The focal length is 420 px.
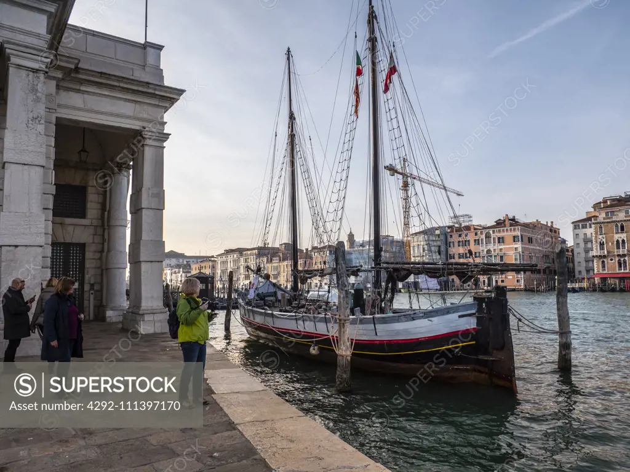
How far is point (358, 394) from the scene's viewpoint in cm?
1120

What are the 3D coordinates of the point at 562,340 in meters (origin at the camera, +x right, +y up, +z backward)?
(8.13, -3.44, -13.79)

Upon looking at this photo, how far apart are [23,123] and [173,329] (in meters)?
6.53

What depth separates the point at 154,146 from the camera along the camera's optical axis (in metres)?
13.3

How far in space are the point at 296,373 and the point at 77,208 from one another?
10.8 m

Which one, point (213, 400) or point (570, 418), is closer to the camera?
point (213, 400)

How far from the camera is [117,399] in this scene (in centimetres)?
595

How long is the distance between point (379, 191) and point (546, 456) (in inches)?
444

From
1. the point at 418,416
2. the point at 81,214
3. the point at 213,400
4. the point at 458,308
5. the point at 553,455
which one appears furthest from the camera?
the point at 81,214

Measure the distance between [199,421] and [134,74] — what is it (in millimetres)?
11845

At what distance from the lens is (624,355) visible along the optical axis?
1689 cm

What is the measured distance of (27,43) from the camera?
8891mm

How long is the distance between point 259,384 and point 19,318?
415cm

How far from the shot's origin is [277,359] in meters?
16.8

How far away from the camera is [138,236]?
13.1m

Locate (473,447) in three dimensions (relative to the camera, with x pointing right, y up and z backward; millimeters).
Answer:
(2872, -3842, -7617)

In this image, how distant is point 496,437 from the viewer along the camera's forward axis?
26.8ft

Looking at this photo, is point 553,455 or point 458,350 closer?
point 553,455

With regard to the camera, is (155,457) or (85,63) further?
(85,63)

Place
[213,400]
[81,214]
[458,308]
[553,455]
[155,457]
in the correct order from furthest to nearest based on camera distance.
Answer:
[81,214], [458,308], [553,455], [213,400], [155,457]

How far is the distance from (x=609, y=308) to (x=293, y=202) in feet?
119

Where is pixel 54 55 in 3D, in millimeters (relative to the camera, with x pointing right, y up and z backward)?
(-6245, 4343, -10070)

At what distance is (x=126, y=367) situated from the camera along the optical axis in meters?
7.61
